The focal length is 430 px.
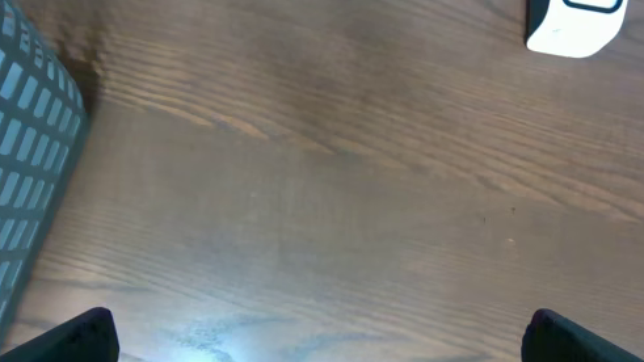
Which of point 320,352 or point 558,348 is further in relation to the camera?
point 320,352

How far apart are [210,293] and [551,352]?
0.40 metres

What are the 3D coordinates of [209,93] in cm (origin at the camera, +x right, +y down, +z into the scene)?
(-12.5, -9.6, 46.9)

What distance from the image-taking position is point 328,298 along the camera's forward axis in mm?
450

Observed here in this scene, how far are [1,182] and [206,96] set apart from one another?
0.704ft

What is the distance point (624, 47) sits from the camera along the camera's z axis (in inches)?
21.24

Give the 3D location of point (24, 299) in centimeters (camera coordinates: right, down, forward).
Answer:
(-29.6, 11.8, 41.7)

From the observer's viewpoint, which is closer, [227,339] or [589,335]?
[589,335]

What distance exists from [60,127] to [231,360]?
27.4 centimetres

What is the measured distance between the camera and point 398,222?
0.47 meters

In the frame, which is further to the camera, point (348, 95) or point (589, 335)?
point (348, 95)

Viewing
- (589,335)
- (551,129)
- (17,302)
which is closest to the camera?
(589,335)

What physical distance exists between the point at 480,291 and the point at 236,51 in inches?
15.02

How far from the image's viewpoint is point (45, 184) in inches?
14.99

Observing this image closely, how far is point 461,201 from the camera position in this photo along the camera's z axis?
18.99 inches

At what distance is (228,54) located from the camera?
478 mm

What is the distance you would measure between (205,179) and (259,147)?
0.219 ft

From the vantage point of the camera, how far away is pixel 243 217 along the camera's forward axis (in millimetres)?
453

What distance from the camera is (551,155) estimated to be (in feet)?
1.65

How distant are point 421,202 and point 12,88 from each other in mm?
385

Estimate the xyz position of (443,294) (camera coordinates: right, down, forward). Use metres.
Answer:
(0.133, 0.124, 0.464)

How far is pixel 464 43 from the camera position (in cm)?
51.4

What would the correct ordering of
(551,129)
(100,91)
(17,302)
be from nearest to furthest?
(17,302)
(100,91)
(551,129)
